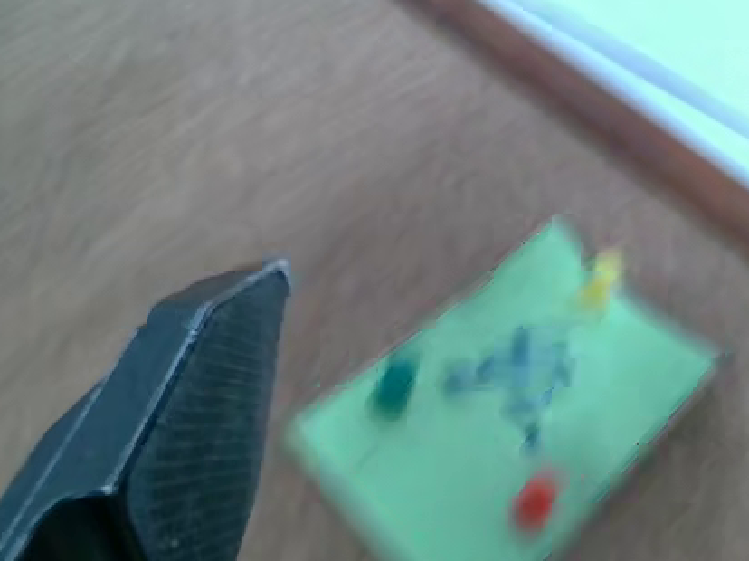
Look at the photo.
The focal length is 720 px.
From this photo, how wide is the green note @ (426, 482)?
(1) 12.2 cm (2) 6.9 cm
2

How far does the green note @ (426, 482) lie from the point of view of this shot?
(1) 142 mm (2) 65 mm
1

